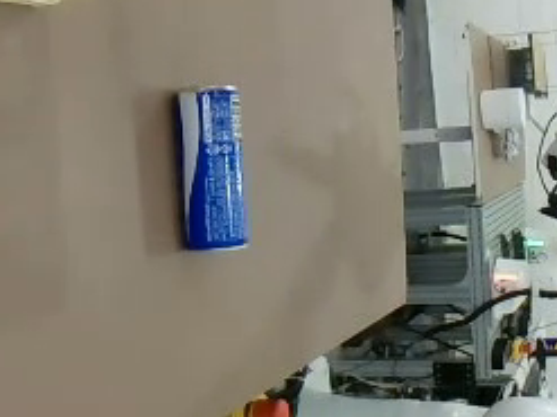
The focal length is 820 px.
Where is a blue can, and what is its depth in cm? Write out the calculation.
Position in the image: (213, 176)
Endpoints: (207, 89), (217, 249)
Size in the image = sqrt((217 - 207)**2 + (249 - 89)**2) = 160 px
True size ~ 13.0 cm
Depth = focal length * true size / size in the image = 820 * 13.0 / 160 = 66.6 cm
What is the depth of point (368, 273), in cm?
111.3
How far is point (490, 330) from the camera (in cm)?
300.6
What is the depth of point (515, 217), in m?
3.22
